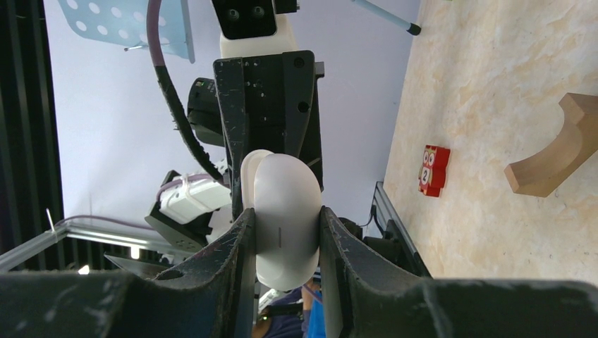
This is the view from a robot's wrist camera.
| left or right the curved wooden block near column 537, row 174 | right |
